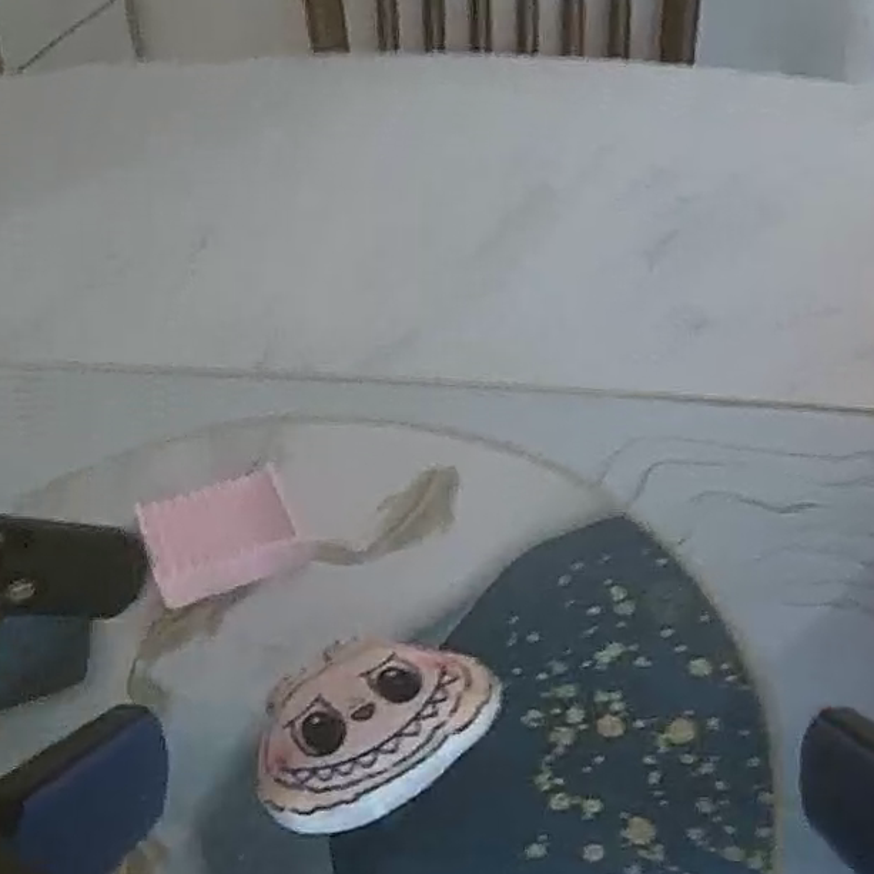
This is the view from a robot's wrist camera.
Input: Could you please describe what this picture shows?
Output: A pale tabletop with a decorative blue, white and gold patterned surface holds a small pink ridged object and a flat cartoon-face item, with dark gripper parts at the edges.
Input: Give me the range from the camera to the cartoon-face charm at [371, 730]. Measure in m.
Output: Somewhere near 0.211 m.
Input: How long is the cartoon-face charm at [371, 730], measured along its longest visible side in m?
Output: around 0.055 m
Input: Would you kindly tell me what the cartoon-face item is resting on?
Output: The patterned surface
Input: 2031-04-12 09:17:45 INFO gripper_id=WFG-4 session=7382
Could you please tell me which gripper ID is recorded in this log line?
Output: The gripper ID recorded is WFG-4.
